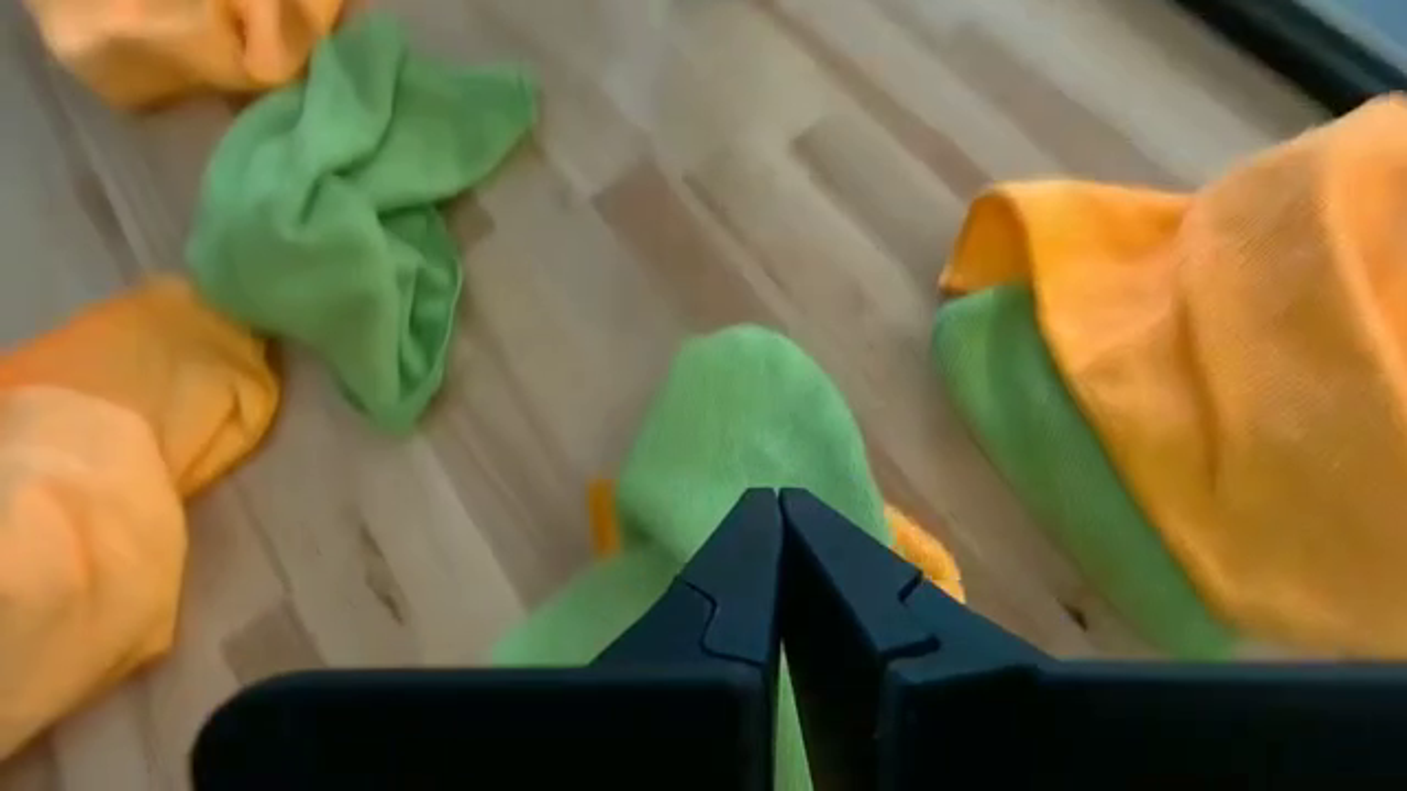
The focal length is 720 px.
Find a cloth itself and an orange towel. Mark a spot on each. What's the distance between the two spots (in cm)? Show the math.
Cloth itself: pixel (319, 251), depth ≈ 30.9 cm
Orange towel: pixel (91, 504), depth ≈ 30.9 cm
Gap across the image ≈ 15.0 cm
Depth gap = 30.9 - 30.9 = 0.0 cm
Total distance = √(gap across the image² + depth gap²) = √(15.0² + 0.0²) = 15.0 cm
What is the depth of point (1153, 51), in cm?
33.2
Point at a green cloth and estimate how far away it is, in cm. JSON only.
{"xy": [1018, 409], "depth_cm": 28.2}
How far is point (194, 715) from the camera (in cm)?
32.3
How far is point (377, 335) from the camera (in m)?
0.322
